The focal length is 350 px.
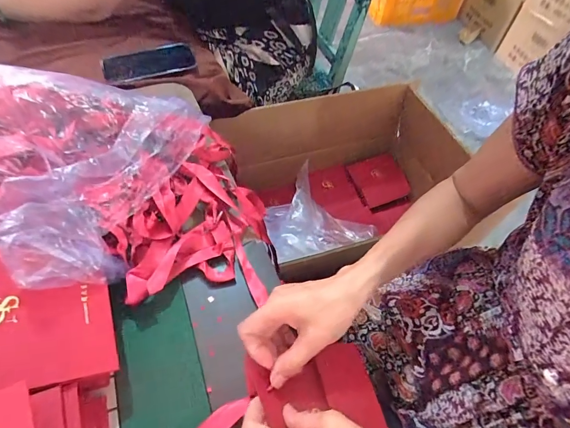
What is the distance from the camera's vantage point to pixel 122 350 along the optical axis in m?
0.364

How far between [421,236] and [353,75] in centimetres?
120.0

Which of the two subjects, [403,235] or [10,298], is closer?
[10,298]

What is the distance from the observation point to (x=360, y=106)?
83.5 cm

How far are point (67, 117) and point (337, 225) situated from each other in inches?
20.33

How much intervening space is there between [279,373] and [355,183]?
2.259ft

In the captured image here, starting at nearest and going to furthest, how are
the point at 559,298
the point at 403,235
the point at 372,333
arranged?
the point at 559,298 < the point at 403,235 < the point at 372,333

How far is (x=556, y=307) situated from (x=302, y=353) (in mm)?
216

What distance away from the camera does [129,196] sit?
36.6cm

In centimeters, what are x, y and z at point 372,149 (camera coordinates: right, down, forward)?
(24.3, -17.9, 95.6)

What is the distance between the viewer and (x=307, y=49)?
85.4 cm

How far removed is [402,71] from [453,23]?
0.424 metres

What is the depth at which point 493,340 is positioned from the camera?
1.261ft

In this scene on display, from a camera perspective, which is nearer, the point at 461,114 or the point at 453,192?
the point at 453,192

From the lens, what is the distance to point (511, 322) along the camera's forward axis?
13.53 inches

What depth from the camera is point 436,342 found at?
0.435m

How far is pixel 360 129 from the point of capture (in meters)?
0.892

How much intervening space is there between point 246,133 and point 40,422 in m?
0.609

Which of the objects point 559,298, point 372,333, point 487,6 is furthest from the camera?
point 487,6

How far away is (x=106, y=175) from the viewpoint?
36.8cm

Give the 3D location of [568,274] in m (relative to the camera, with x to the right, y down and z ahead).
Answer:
(0.218, 0.046, 0.266)

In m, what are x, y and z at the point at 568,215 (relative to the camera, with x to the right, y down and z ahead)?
(0.217, 0.001, 0.265)

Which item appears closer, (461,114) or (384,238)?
(384,238)
